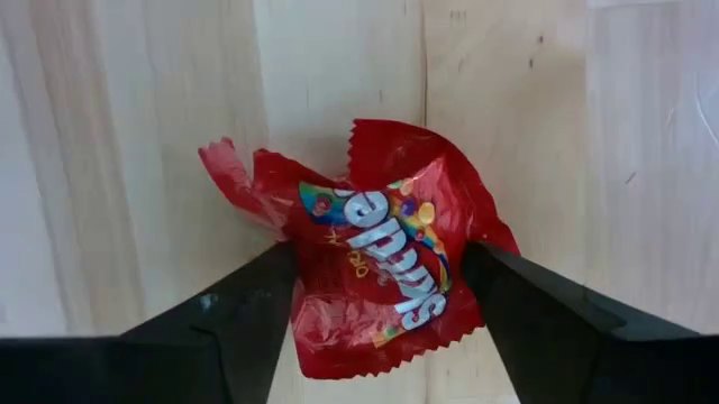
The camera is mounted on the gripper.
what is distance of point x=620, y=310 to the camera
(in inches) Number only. 2.7
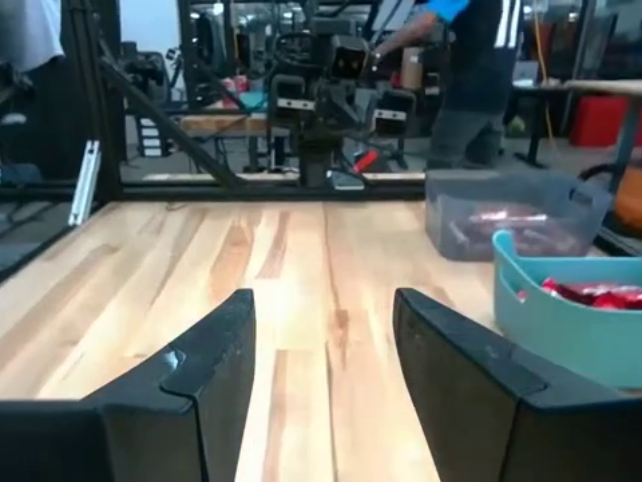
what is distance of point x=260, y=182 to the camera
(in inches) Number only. 30.8
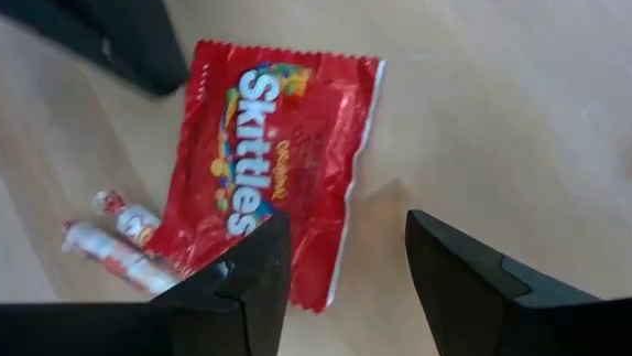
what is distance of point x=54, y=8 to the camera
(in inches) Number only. 3.8
